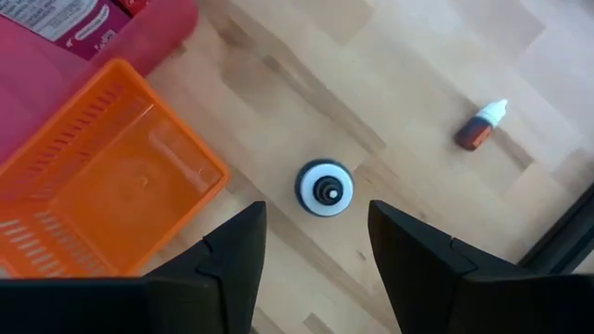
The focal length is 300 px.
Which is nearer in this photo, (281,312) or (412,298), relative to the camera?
(412,298)

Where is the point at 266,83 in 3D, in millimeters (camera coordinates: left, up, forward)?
(24, 69, 255)

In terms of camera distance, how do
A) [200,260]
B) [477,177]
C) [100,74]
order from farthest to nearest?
[477,177] → [100,74] → [200,260]

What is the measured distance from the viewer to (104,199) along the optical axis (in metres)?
0.25

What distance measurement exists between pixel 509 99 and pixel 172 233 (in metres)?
0.28

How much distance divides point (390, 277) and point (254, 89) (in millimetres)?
202

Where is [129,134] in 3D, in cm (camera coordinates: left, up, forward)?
(13.9, 2.6, 25.3)

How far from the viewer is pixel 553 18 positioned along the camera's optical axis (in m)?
0.25

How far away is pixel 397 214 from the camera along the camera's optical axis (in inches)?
3.64

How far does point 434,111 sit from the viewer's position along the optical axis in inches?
9.90

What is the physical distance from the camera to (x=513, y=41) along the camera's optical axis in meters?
0.25

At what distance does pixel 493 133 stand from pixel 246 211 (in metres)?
0.24

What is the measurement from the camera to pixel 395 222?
86mm

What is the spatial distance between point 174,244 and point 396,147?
20.4cm

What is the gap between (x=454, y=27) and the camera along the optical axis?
0.826 feet

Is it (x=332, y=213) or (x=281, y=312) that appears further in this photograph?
(x=281, y=312)

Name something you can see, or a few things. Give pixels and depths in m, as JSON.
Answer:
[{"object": "small upright bottle", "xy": [323, 188], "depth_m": 0.153}]

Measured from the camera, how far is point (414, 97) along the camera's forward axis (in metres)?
0.25
